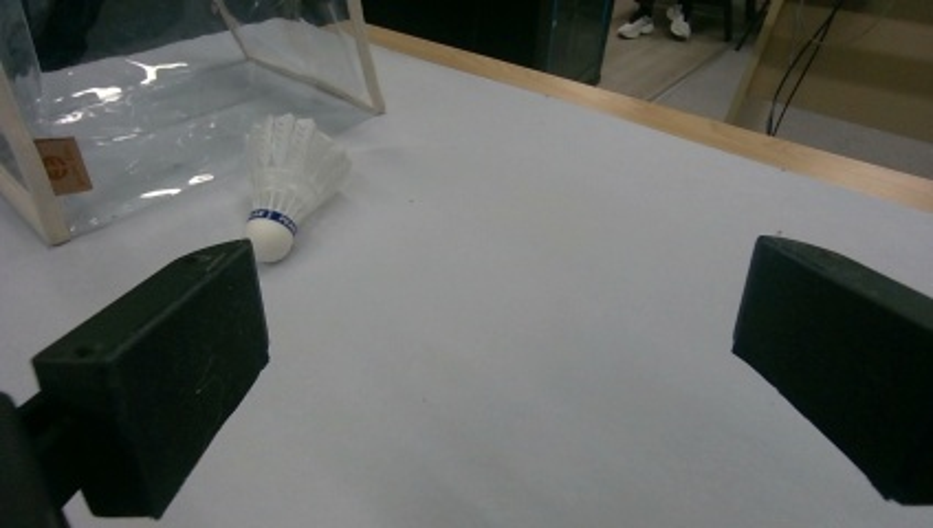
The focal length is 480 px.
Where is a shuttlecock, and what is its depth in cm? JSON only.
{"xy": [284, 183], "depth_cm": 26.4}
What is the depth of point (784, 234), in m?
0.289
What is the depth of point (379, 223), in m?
0.293
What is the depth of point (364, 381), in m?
0.207
